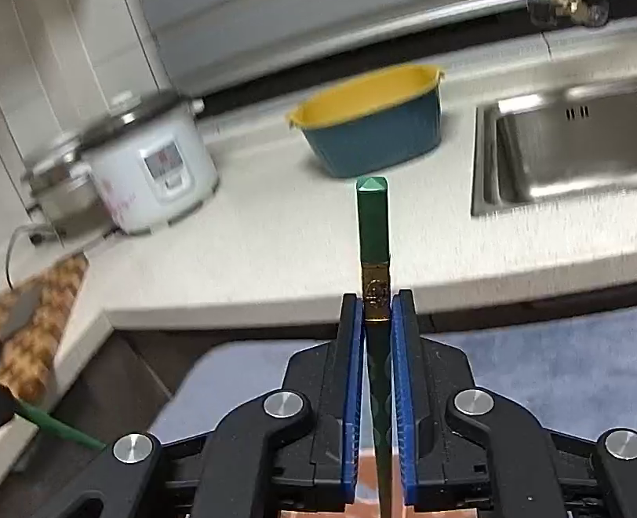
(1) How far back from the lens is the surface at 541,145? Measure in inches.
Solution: 32.7
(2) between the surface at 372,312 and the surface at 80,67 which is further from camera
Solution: surface at 80,67
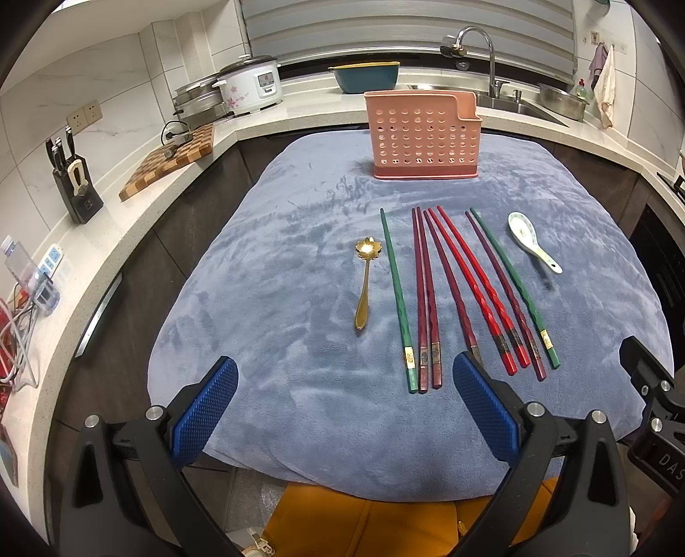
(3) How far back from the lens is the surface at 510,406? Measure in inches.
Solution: 2.6
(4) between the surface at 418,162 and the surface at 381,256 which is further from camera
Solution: surface at 418,162
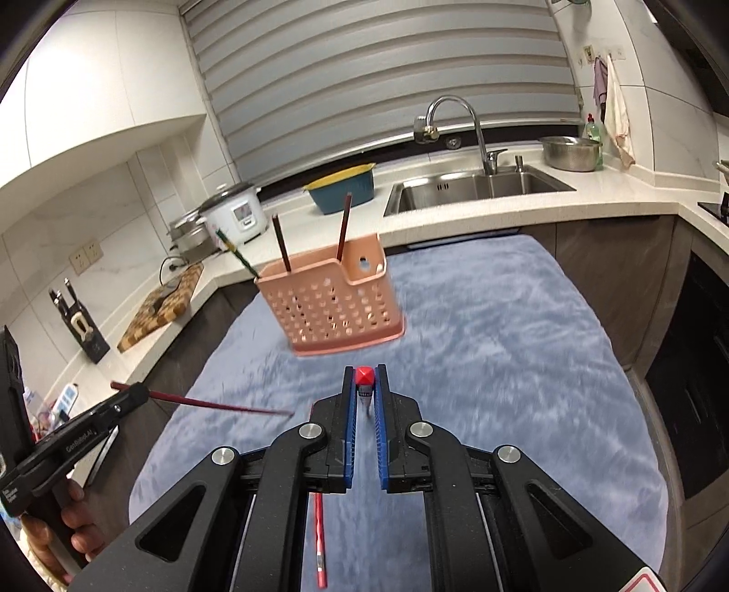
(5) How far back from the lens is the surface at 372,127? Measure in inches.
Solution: 40.1
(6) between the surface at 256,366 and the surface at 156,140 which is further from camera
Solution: surface at 156,140
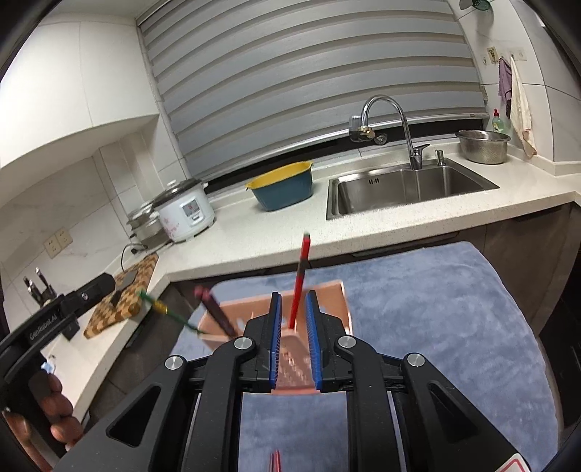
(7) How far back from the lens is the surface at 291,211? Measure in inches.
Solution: 30.2
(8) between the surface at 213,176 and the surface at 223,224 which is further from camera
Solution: surface at 213,176
